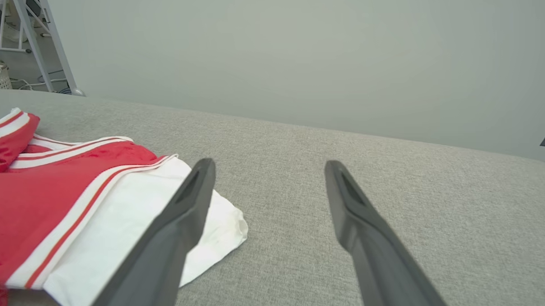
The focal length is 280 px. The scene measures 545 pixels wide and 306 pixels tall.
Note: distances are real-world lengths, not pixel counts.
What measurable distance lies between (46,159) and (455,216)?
0.402m

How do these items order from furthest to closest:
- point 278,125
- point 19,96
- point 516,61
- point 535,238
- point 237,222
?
point 516,61 > point 19,96 > point 278,125 > point 535,238 > point 237,222

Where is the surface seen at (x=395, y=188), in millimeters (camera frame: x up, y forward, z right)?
(-36, 287, 124)

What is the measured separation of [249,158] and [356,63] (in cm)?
36.2

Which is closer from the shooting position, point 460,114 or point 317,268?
point 317,268

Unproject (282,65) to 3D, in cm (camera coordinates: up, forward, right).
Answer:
(18.8, 58.5, 2.0)

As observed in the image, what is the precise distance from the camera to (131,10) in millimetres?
584

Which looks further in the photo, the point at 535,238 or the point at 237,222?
the point at 535,238

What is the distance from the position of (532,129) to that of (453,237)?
0.500 metres

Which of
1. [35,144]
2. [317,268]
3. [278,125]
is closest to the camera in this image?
[317,268]

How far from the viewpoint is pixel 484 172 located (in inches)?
12.96

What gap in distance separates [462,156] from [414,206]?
6.28 inches

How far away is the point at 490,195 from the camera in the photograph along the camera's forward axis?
0.292 m

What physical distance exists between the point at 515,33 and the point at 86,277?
0.674 metres

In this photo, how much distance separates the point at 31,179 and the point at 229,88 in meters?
0.485

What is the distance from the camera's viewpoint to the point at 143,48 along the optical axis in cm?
62.9

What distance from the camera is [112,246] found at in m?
0.182

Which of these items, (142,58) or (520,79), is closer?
(520,79)

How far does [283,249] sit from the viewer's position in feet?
0.707

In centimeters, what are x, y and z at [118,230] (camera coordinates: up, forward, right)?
(-5.5, 19.1, -10.9)

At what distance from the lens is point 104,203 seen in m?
0.199

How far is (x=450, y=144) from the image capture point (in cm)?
61.0

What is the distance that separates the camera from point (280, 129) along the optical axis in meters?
0.386
